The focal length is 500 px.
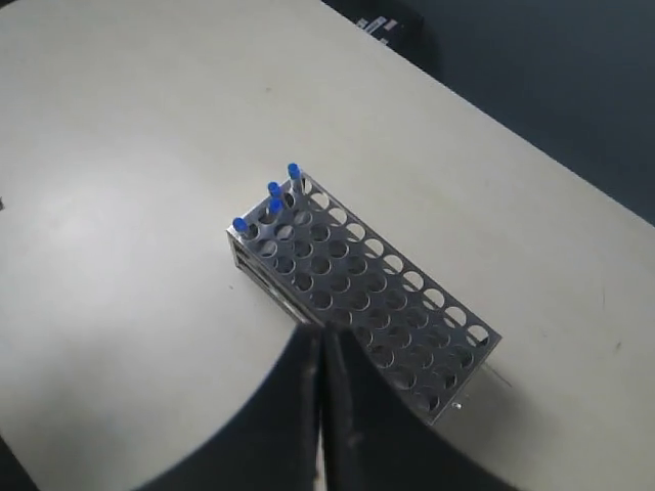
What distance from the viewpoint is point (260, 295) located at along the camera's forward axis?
1.910 ft

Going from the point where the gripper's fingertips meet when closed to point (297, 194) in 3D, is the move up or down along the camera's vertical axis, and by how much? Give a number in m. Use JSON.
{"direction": "up", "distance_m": 0.064}

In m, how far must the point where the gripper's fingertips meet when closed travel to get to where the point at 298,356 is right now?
0.025

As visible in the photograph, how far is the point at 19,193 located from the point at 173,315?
262 millimetres

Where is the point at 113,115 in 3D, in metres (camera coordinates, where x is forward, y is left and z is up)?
(0.702, 0.295, 0.150)

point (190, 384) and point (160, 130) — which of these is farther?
point (160, 130)

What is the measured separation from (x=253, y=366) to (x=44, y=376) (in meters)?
0.214

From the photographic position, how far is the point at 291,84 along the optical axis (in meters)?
0.746

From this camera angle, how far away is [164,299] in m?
0.574

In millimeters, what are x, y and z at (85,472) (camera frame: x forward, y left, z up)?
(487, 231, -238)

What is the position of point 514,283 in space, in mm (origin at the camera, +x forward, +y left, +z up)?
(606, -225, -72)

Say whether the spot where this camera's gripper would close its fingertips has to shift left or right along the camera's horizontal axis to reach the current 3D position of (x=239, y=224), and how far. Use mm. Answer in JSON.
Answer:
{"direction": "left", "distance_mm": 89}

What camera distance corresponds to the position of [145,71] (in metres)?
0.745

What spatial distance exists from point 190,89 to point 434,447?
0.729 m

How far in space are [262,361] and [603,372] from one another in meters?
0.373

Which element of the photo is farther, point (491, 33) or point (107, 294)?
point (491, 33)

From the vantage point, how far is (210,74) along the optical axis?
748 millimetres

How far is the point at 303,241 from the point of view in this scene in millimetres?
525

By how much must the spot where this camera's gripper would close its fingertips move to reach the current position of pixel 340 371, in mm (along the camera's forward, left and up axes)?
(-28, -3, 5)

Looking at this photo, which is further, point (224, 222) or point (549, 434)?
point (224, 222)

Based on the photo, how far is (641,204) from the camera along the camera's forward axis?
0.899 metres

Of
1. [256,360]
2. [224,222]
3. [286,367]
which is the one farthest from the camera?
[224,222]

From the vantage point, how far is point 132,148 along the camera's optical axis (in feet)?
2.212

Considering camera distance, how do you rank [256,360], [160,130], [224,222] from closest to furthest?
[256,360] → [224,222] → [160,130]

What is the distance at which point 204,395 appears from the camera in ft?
1.726

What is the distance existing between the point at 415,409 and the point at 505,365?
0.159 meters

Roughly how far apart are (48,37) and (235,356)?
58.0 cm
